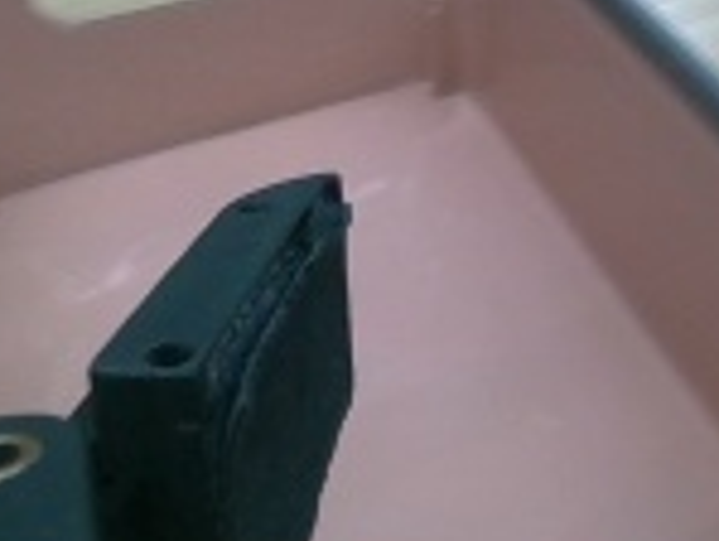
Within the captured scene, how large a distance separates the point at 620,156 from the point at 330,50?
0.121 metres

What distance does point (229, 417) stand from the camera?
7.4 centimetres

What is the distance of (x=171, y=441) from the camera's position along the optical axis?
0.238 feet

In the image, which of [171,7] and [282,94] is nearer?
[171,7]

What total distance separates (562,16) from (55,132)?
163mm

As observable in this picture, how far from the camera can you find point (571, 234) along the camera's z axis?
0.316 m

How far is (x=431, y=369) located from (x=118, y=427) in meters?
0.220

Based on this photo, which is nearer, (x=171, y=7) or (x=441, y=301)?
(x=441, y=301)

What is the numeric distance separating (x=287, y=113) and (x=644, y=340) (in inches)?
5.91

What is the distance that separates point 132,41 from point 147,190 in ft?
0.155

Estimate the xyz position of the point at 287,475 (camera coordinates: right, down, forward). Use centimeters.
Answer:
(-0.5, 1.6, 8.5)

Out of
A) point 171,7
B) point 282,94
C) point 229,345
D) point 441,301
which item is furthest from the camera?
point 282,94

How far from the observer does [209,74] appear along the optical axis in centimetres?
34.9

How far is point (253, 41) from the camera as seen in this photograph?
34.7 centimetres

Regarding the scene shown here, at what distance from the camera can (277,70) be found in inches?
14.00

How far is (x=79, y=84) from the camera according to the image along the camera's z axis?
33.7 cm

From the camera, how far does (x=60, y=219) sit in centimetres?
34.2

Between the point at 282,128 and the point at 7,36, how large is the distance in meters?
0.089

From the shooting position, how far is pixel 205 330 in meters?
0.076

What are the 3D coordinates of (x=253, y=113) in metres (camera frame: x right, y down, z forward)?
(-0.035, -0.054, 0.363)

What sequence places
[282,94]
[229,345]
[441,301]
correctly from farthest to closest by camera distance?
[282,94]
[441,301]
[229,345]

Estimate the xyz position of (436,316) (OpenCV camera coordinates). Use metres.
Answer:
(0.023, 0.013, 0.303)

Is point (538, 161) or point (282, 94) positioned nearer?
point (538, 161)
